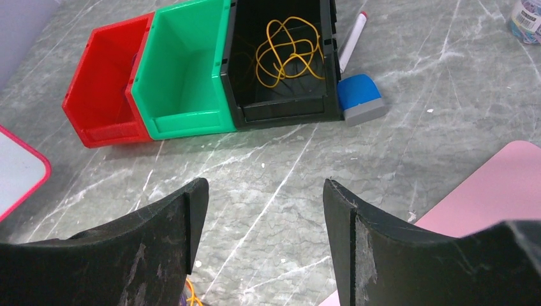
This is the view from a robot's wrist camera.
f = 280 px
1. How far is the black bin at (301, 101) displaced sideways from the gripper fingers (cm)?
Right: 3.3 cm.
2. How far is the pink clipboard at (496, 197) displaced sideways from the gripper fingers (cm)?
Right: 20.0 cm.
3. How much farther forward along the approach axis is the pink clipboard at (496, 197) than the fingertips (cm)?
About 4.4 cm.
4. Estimate the camera's range to the black bin. In cm, please.
About 29.4 cm.
